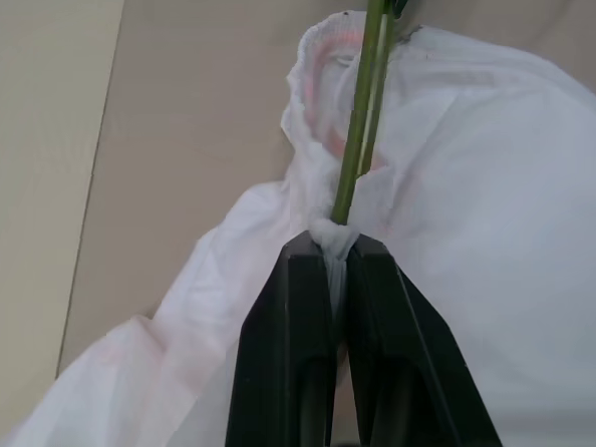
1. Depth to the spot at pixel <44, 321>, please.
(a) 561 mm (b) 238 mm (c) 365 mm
b
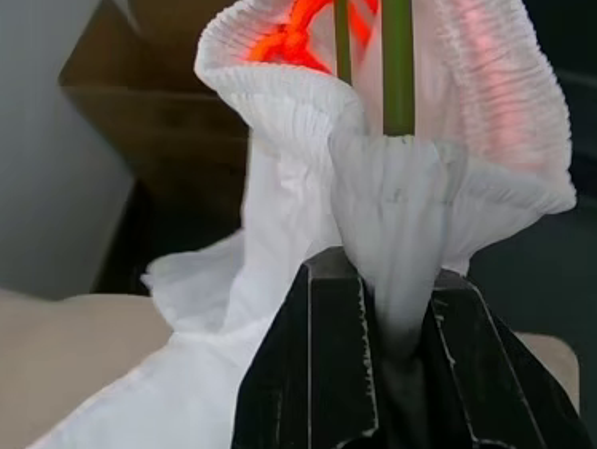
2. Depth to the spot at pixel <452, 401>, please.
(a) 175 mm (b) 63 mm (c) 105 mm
b
